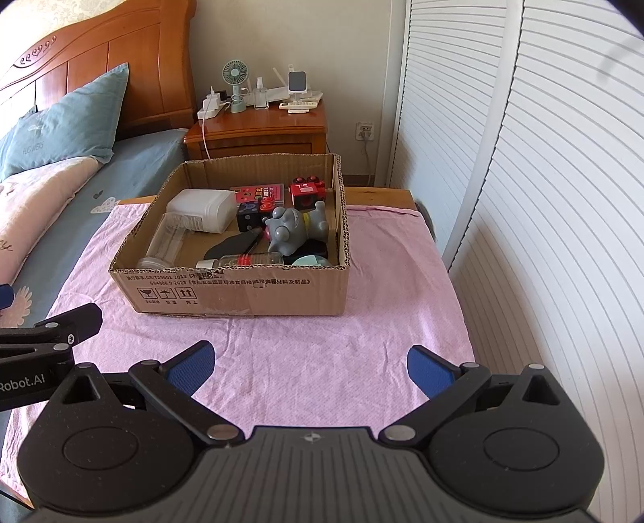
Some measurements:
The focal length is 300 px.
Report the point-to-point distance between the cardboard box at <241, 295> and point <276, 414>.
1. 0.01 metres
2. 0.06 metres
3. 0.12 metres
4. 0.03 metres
3. 0.12 metres
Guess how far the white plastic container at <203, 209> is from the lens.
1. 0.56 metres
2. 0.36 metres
2. 0.36 metres
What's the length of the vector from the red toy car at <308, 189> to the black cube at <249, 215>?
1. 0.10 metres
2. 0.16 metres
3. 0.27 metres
1. 0.10 metres
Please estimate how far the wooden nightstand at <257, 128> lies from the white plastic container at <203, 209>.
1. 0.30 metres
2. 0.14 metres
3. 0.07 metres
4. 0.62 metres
4. 0.62 metres
